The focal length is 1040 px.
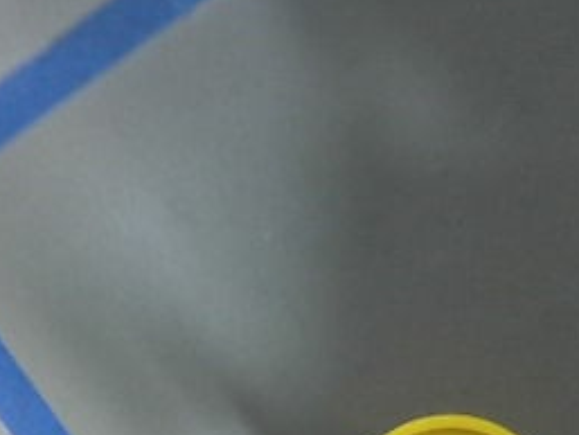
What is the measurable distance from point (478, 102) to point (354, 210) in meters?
0.03

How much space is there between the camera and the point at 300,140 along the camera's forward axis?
209 mm

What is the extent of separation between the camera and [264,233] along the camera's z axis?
0.21 m

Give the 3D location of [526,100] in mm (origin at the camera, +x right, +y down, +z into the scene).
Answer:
(46, -23, 203)

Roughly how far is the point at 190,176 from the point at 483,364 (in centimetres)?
7.0

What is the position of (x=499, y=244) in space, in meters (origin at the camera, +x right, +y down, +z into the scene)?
(0.042, 0.005, 0.205)

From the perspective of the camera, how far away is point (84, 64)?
0.21 meters

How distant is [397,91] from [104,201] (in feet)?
0.20

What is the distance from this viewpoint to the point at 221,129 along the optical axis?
21.1cm

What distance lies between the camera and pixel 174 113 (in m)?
0.21

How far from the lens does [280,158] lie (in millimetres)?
210

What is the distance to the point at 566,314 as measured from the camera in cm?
20.5

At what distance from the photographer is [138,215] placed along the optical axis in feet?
0.70

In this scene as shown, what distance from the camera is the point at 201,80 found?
211 millimetres

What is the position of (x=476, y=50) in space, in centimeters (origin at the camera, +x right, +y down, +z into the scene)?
(3.6, -3.2, 20.3)

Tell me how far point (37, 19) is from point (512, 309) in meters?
0.11

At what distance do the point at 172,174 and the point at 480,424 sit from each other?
0.08 metres
